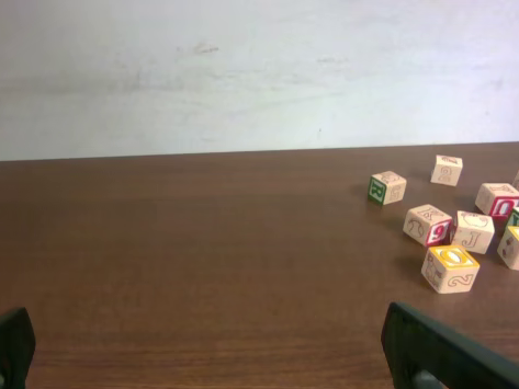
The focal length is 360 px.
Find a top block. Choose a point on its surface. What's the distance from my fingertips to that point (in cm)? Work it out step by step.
Where the fingertips would meet: pixel (207, 324), depth ~ 9.5 cm
Top block: pixel (449, 164), depth ~ 47.3 cm
Ahead = object depth - fingertip depth = 47.3 - 9.5 = 37.8 cm
Right of the fingertips ~ 32.0 cm
Down from the fingertips ~ -7.8 cm
Straight-line distance = sqrt(ahead**2 + right**2 + down**2) = sqrt(37.8**2 + 32.0**2 + (-7.8)**2) = 50.1 cm
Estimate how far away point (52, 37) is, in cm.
54.8
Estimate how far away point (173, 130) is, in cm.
61.9
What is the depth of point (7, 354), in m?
0.08
